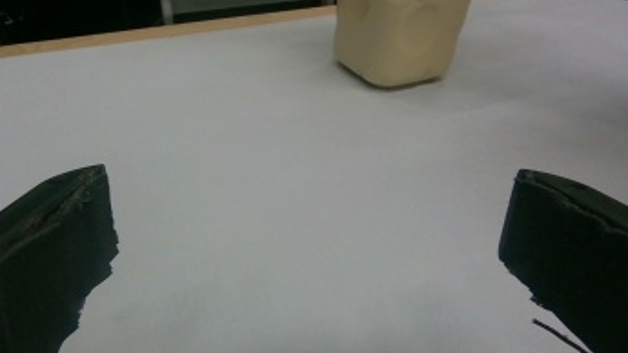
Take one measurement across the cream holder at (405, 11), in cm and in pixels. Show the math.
Real size ≈ 9.8 cm
Opposite edges: (337, 19), (465, 19)
Apparent size = 465 - 337 = 128 px
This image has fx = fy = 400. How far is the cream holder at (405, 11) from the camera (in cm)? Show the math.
Distance from the camera = focal length * real size / apparent size = 400 * 9.8 / 128 = 30.6 cm
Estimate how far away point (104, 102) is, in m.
0.31
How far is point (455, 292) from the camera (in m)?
0.17
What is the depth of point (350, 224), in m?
0.21
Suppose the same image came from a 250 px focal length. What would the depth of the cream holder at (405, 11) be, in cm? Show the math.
Distance from the camera = focal length * real size / apparent size = 250 * 9.8 / 128 = 19.1 cm
